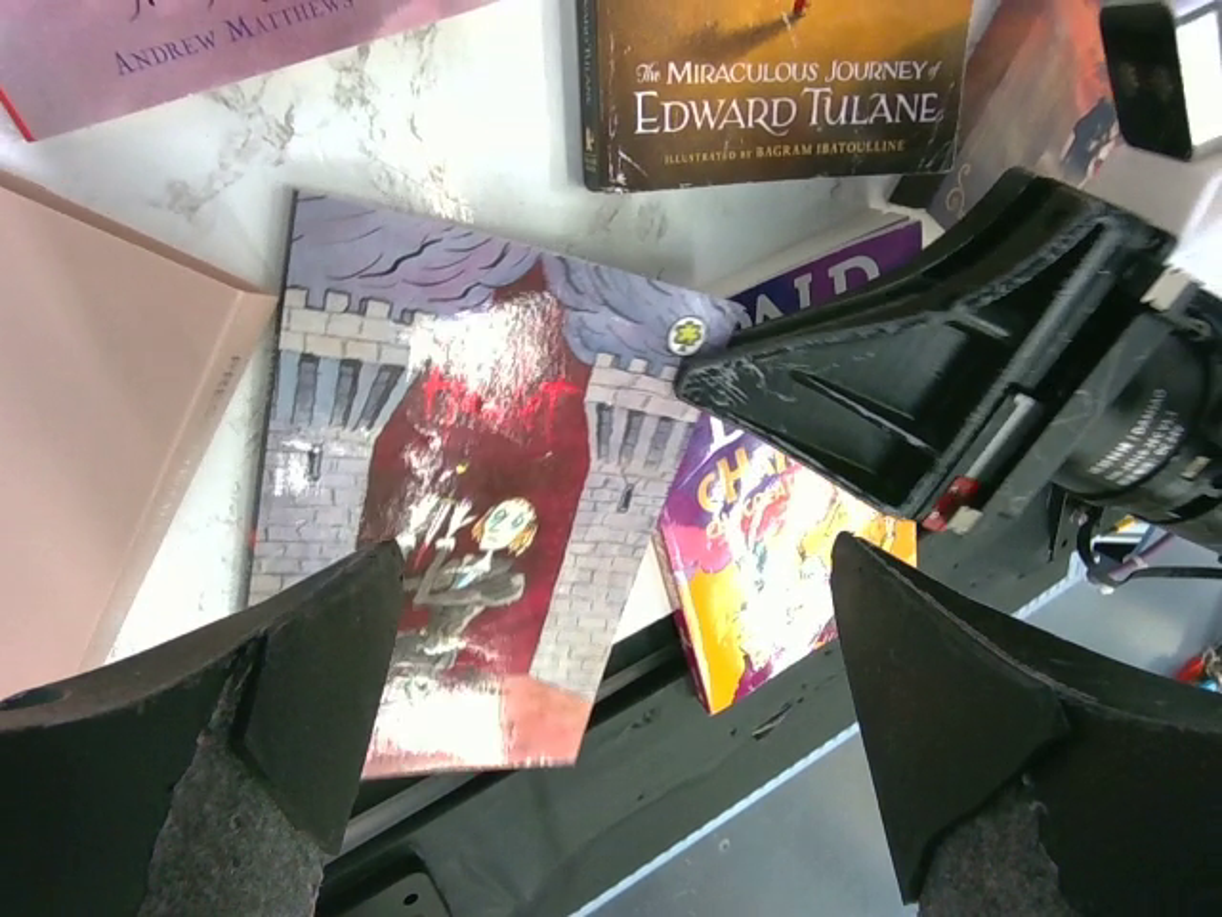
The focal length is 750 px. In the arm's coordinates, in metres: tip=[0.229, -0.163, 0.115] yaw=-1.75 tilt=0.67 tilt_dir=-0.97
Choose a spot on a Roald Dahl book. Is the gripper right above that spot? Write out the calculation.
Roald Dahl book: pixel (749, 530)
Where the gripper would land: (460, 408)
Gap right in the image ~ 0.115 m
Gap up in the image ~ -0.076 m
Image right, in the arm's axes = (cos(yaw), sin(yaw)) = (cos(-1.75), sin(-1.75)) = (-0.178, -0.984)
Image up, in the arm's axes = (-sin(yaw), cos(yaw)) = (0.984, -0.178)
Move = gap right * image right + gap up * image up = 0.115 * (-0.178, -0.984) + (-0.076) * (0.984, -0.178) = (-0.095, -0.100) m
New position = tip + move = (0.229, -0.163) + (-0.095, -0.100) = (0.134, -0.263) m
Length of the move = sqrt((-0.095)**2 + (-0.100)**2) = 0.138 m
Lined up (within 0.02 m)? 0.138 >= 0.02, so no
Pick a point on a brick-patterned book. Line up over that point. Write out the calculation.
Brick-patterned book: pixel (478, 409)
Where the gripper would land: (460, 408)
Gap right in the image ~ 0.005 m
Gap up in the image ~ -0.001 m
Image right, in the arm's axes = (cos(yaw), sin(yaw)) = (cos(-1.75), sin(-1.75)) = (-0.178, -0.984)
Image up, in the arm's axes = (-sin(yaw), cos(yaw)) = (0.984, -0.178)
Move = gap right * image right + gap up * image up = 0.005 * (-0.178, -0.984) + (-0.001) * (0.984, -0.178) = (-0.002, -0.005) m
New position = tip + move = (0.229, -0.163) + (-0.002, -0.005) = (0.227, -0.168) m
Length of the move = sqrt((-0.002)**2 + (-0.005)**2) = 0.005 m
Lined up to begin with (within 0.02 m)? 0.005 < 0.02, so yes
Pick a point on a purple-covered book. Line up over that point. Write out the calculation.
Purple-covered book: pixel (90, 62)
Where the gripper would land: (460, 408)
Gap right in the image ~ -0.072 m
Gap up in the image ~ 0.092 m
Image right, in the arm's axes = (cos(yaw), sin(yaw)) = (cos(-1.75), sin(-1.75)) = (-0.178, -0.984)
Image up, in the arm's axes = (-sin(yaw), cos(yaw)) = (0.984, -0.178)
Move = gap right * image right + gap up * image up = -0.072 * (-0.178, -0.984) + 0.092 * (0.984, -0.178) = (0.103, 0.054) m
New position = tip + move = (0.229, -0.163) + (0.103, 0.054) = (0.332, -0.109) m
Length of the move = sqrt(0.103**2 + 0.054**2) = 0.116 m
Lined up to begin with (within 0.02 m)? 0.116 >= 0.02, so no
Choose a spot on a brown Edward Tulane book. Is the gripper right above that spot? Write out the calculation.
Brown Edward Tulane book: pixel (711, 90)
Where the gripper would land: (460, 408)
Gap right in the image ~ 0.081 m
Gap up in the image ~ 0.087 m
Image right, in the arm's axes = (cos(yaw), sin(yaw)) = (cos(-1.75), sin(-1.75)) = (-0.178, -0.984)
Image up, in the arm's axes = (-sin(yaw), cos(yaw)) = (0.984, -0.178)
Move = gap right * image right + gap up * image up = 0.081 * (-0.178, -0.984) + 0.087 * (0.984, -0.178) = (0.071, -0.095) m
New position = tip + move = (0.229, -0.163) + (0.071, -0.095) = (0.300, -0.258) m
Length of the move = sqrt(0.071**2 + (-0.095)**2) = 0.119 m
Lined up (within 0.02 m)? 0.119 >= 0.02, so no
